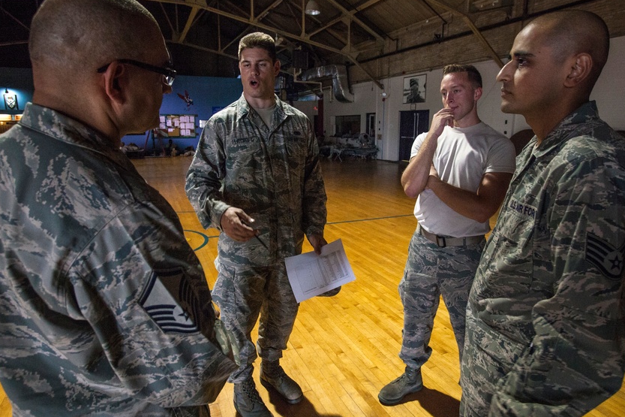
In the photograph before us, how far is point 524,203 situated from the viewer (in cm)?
93

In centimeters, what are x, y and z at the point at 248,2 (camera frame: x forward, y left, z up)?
(1490, 258, 835)

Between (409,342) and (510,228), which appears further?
(409,342)

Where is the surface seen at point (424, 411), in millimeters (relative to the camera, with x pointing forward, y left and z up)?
(1871, -573, -1035)

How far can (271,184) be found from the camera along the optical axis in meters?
1.77

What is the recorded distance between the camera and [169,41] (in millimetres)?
15577

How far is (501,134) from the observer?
5.68 feet

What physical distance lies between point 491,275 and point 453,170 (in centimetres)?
86

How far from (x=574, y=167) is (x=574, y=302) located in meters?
0.29

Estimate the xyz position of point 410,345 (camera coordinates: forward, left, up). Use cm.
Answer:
(192, -52, -72)

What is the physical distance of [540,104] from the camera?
0.98m

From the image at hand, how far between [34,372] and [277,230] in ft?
3.85

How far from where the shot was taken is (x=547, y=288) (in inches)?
34.2

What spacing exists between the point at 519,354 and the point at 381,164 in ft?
41.3

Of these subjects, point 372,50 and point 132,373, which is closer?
point 132,373

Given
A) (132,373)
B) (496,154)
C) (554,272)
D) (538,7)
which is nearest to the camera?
(132,373)

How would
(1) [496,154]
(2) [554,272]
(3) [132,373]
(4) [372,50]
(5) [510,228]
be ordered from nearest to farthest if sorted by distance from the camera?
(3) [132,373]
(2) [554,272]
(5) [510,228]
(1) [496,154]
(4) [372,50]

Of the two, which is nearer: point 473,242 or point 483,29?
point 473,242

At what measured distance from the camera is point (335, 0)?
38.5 ft

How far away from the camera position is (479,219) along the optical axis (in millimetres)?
1578

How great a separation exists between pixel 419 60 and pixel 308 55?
6530 mm

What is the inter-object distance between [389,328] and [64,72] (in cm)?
250

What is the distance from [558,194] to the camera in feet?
2.66
